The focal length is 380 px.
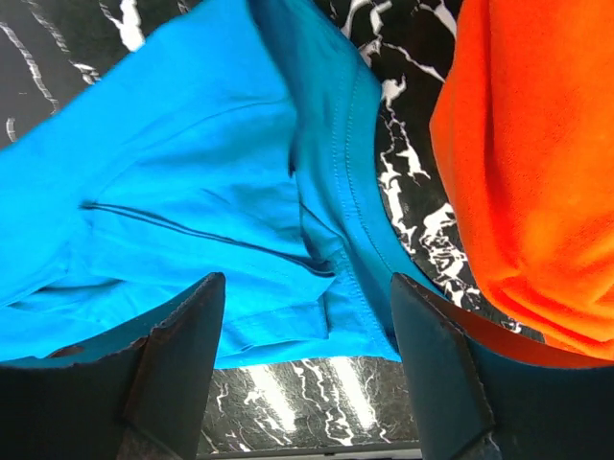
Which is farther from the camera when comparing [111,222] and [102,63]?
[111,222]

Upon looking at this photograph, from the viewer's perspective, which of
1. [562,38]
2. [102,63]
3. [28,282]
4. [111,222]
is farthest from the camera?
[28,282]

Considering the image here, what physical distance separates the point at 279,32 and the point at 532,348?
169 mm

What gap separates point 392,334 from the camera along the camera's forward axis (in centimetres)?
24.8

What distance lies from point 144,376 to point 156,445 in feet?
0.06

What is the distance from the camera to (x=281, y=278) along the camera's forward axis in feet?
0.78

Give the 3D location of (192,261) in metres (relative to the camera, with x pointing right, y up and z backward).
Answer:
(-0.077, -0.017, -0.243)

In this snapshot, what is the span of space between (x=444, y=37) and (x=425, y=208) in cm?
8.8

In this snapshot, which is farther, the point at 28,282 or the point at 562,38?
the point at 28,282

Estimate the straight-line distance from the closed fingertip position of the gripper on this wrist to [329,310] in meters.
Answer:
0.10

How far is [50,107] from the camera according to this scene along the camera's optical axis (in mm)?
222

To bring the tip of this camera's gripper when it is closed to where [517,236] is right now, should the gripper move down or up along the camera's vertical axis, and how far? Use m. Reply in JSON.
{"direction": "up", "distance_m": 0.019}

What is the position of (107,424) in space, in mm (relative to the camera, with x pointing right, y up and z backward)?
(-36, -33, -65)

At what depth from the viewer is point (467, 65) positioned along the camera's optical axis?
0.11 metres

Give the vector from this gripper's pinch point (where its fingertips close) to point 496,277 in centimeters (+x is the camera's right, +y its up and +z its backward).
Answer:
(7.8, 0.2, -0.5)

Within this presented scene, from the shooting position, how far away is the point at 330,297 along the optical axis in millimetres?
242

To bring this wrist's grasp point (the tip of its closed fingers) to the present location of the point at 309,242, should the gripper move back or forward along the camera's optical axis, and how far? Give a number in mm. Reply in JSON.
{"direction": "forward", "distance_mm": 78}

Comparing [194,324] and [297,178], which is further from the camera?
[297,178]

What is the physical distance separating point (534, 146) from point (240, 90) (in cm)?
13.6

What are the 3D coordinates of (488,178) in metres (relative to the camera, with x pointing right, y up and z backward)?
(0.061, 0.019, -0.127)

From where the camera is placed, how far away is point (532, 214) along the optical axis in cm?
12.4

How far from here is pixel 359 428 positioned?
1.069 feet

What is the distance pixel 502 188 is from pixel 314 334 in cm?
16.3

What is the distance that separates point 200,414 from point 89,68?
19.5 centimetres

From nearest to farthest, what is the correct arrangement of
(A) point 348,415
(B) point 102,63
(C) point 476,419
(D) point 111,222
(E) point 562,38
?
(C) point 476,419
(E) point 562,38
(B) point 102,63
(D) point 111,222
(A) point 348,415

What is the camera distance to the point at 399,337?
0.14 meters

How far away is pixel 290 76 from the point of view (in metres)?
0.19
